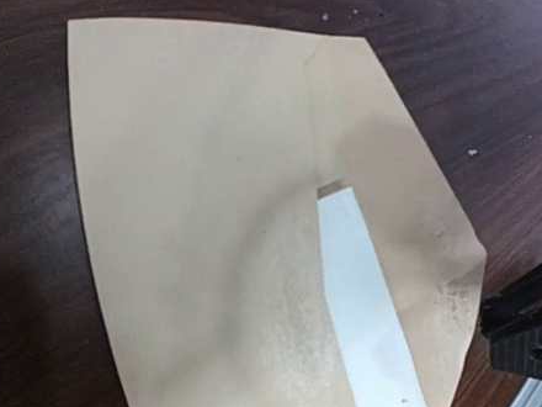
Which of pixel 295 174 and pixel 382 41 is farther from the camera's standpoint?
pixel 382 41

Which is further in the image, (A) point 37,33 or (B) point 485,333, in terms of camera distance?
(B) point 485,333

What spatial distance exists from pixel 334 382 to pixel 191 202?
0.093 metres

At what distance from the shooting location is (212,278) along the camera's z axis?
0.456ft

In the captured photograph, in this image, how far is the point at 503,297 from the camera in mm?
136

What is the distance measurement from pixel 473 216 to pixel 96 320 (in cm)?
20.8

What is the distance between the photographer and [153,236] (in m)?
0.131

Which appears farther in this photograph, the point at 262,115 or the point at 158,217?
the point at 262,115

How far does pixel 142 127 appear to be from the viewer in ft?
0.436

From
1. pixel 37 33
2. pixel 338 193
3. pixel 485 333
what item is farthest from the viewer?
pixel 338 193

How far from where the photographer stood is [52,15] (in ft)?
0.393

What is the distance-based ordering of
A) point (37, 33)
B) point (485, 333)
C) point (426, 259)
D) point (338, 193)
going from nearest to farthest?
point (37, 33)
point (485, 333)
point (338, 193)
point (426, 259)

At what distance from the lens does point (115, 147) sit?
0.418 feet

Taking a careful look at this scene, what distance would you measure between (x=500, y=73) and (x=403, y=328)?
0.214 meters

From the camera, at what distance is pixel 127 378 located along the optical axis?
0.392ft

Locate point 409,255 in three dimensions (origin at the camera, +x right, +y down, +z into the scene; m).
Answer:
(0.067, 0.025, 0.191)

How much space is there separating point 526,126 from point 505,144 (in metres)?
0.049

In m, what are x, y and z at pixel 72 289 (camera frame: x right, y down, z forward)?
(-0.061, 0.024, 0.115)

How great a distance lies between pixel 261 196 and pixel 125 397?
85 mm

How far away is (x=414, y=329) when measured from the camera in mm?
187

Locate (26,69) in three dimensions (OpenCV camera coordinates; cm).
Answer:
(-7.9, -4.4, 11.5)

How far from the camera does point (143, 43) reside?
135 mm

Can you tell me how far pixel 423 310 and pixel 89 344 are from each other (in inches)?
6.07
